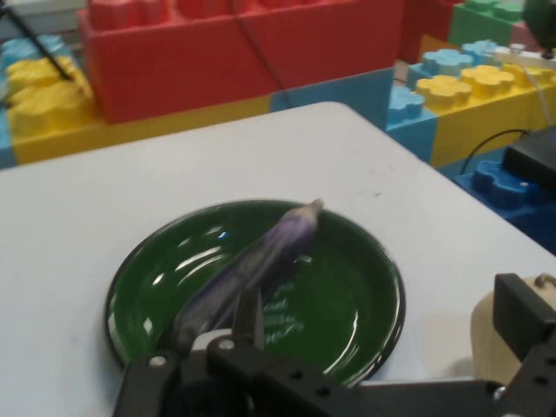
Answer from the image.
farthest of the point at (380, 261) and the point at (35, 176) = point at (35, 176)
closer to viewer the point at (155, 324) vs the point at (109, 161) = point at (155, 324)
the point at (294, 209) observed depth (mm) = 470
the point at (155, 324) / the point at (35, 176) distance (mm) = 277
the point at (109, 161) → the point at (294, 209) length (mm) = 257
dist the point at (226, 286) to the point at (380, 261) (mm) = 126
